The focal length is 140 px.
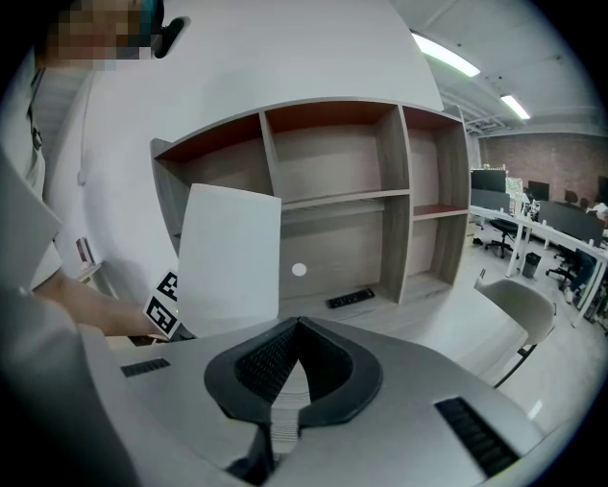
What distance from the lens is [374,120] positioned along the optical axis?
0.315 m

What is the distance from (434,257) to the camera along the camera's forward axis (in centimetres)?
48.5

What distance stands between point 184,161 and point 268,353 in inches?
21.92

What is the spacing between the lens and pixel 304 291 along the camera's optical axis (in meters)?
0.527

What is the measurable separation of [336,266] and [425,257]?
0.385 m

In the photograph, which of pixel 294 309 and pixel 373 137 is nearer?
pixel 373 137

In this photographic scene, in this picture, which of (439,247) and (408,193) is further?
(439,247)

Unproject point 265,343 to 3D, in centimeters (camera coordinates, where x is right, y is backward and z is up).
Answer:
(-2.1, -7.0, -5.6)

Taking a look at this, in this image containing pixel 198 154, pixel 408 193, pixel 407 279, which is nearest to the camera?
pixel 408 193

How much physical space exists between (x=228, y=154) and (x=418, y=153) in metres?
0.616

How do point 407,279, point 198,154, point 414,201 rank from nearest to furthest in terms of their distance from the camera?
point 198,154, point 414,201, point 407,279

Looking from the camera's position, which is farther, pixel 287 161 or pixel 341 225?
pixel 341 225

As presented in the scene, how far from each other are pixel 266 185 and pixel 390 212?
0.376m

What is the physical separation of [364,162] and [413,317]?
483mm

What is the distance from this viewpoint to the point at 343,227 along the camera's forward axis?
1.466 ft

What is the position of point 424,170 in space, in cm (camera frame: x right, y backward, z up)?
(41.8, -38.9, 25.4)

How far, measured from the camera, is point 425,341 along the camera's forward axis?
26.8cm

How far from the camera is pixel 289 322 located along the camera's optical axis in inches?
3.92

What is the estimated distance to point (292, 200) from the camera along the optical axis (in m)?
0.422

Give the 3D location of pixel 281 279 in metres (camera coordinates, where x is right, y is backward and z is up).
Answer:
(-0.079, -0.506, -0.127)

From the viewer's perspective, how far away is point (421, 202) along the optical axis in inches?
16.81

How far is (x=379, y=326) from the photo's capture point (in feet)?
1.147

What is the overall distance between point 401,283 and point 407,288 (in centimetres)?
12.2
